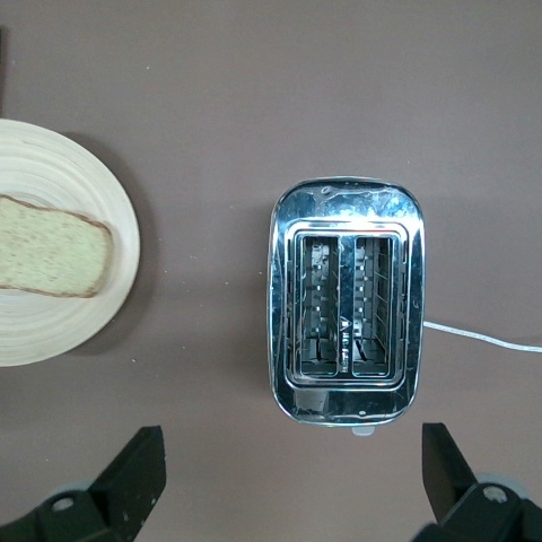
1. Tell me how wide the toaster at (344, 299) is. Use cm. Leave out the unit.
15.6
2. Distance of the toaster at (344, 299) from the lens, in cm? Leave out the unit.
43.5
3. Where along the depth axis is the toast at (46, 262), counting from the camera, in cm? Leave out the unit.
58.5
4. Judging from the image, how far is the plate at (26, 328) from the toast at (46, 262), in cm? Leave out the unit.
9.5
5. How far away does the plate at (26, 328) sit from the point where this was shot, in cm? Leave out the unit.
59.1
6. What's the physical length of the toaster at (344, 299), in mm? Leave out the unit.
248
